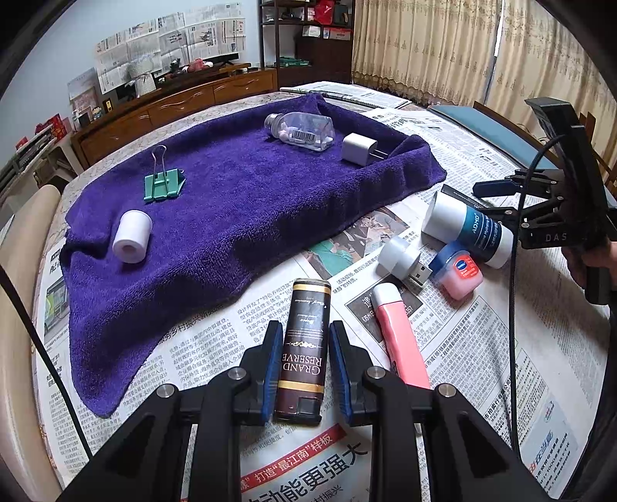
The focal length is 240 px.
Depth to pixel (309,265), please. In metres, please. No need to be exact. 0.16 m
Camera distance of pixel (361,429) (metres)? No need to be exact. 0.10 m
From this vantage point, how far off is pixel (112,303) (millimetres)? 96 mm
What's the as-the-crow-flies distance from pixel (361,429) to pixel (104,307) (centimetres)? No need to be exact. 15 cm
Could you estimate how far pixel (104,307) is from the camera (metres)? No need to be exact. 0.09 m
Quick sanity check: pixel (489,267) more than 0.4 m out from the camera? nope
